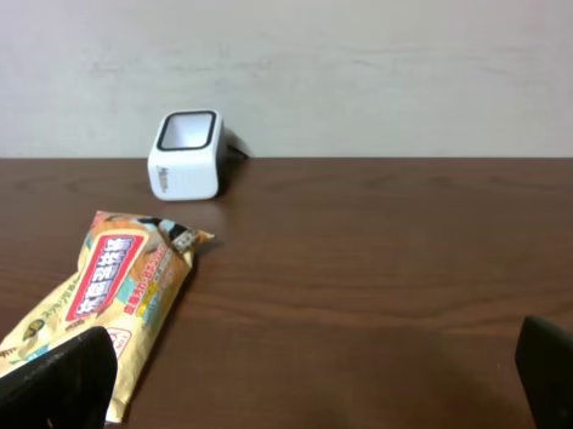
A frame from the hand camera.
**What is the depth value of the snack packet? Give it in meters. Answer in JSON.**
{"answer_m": 0.302}

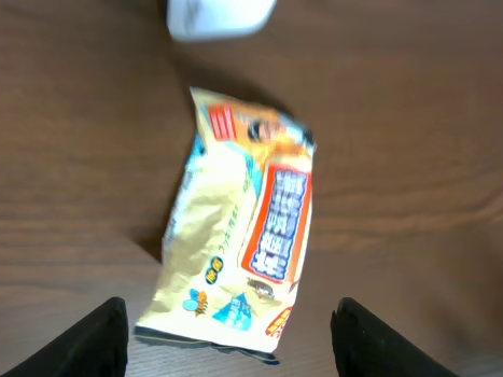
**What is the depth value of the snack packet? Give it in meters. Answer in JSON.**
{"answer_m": 0.257}

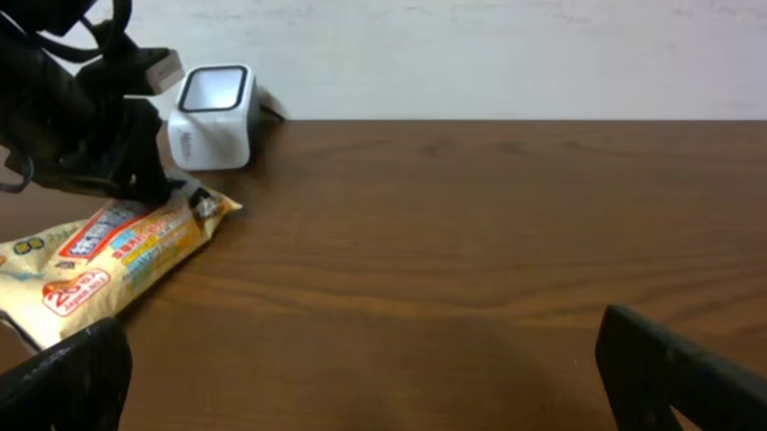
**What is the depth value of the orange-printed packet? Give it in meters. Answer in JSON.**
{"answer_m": 0.313}

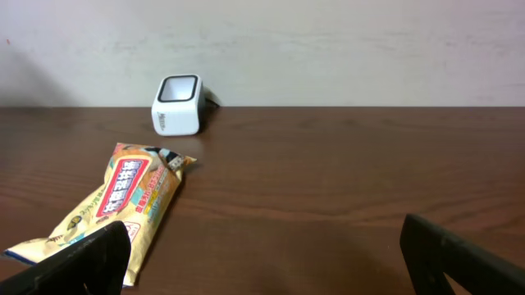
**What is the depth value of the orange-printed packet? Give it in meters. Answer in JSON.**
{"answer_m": 0.302}

